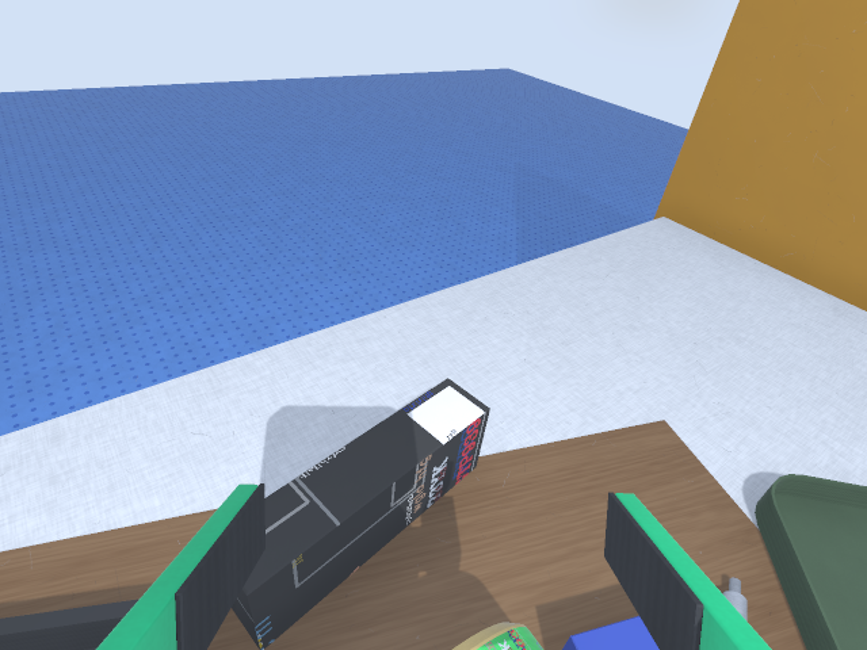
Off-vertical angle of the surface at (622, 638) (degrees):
90
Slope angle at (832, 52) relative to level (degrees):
90
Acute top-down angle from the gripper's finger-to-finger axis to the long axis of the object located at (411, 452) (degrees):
46
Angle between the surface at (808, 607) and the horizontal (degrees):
90
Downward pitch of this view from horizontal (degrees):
37
